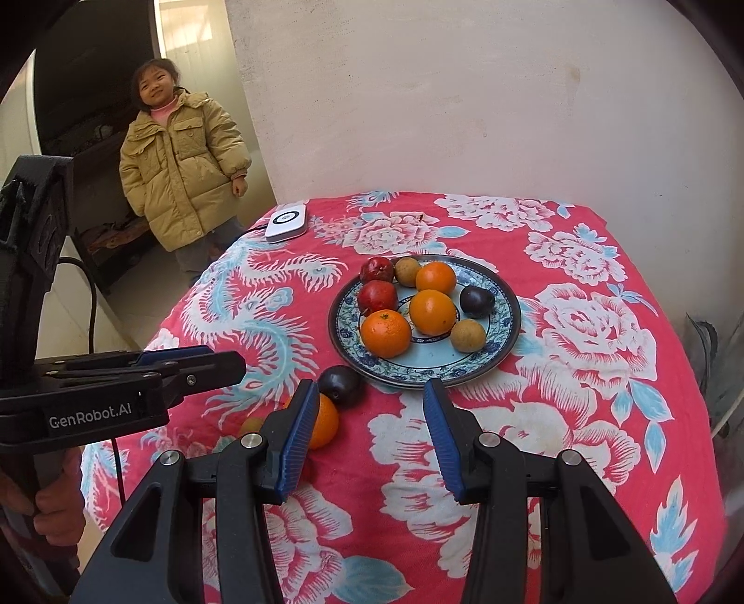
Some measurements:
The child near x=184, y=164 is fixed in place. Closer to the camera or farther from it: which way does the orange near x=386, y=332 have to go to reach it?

farther

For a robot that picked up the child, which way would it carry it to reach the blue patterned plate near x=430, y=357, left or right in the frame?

right

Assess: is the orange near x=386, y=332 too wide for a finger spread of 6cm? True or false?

False.

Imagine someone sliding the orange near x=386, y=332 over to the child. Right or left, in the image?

left

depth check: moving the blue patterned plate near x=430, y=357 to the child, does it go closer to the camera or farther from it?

farther

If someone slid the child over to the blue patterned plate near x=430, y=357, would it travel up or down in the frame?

down

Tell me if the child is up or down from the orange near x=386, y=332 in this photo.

up

